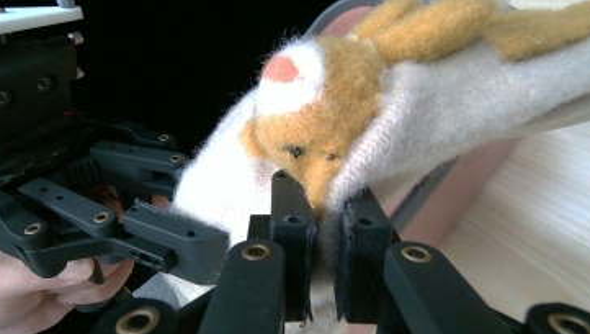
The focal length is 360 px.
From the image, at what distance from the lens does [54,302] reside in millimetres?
193

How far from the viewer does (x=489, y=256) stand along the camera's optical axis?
0.248 metres

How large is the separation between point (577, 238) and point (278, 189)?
0.738ft

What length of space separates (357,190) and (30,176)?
14.1cm

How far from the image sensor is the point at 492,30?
0.097 meters

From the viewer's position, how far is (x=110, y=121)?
183 mm

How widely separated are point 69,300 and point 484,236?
0.268m

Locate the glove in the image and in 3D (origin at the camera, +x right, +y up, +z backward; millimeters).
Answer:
(456, 87), at (42, 21, -95)

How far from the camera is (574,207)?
0.233 m

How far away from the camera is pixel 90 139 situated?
17.3 cm

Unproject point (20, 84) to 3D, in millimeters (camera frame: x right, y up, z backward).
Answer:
(-118, 36, -147)

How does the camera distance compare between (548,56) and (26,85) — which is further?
(26,85)

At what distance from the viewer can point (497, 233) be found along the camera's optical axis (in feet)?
0.824

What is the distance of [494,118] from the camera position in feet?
0.307

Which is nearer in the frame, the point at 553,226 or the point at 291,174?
the point at 291,174

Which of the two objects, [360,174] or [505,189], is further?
[505,189]

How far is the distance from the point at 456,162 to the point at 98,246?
0.636ft

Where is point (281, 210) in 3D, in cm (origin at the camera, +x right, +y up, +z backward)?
(-0.3, -1.0, -8.1)
